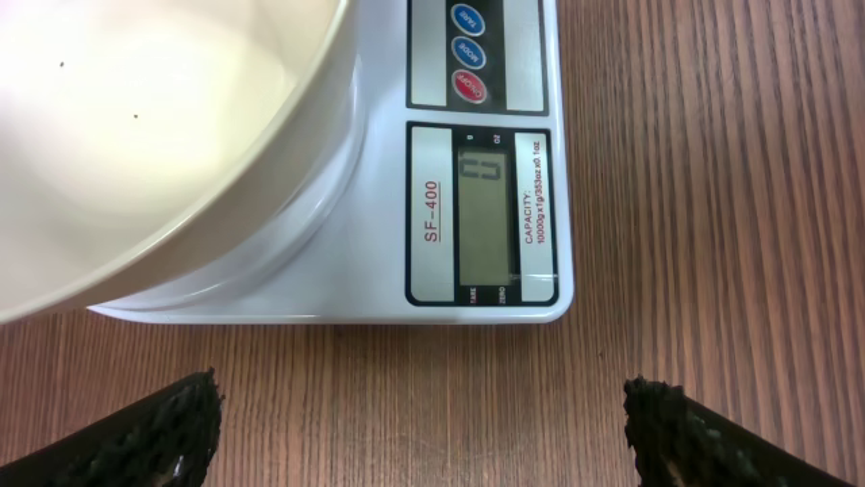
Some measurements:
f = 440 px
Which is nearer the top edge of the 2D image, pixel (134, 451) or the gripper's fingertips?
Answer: the gripper's fingertips
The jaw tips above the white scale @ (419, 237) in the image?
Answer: no
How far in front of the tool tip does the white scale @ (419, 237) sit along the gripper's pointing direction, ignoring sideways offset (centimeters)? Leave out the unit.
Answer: 7.1
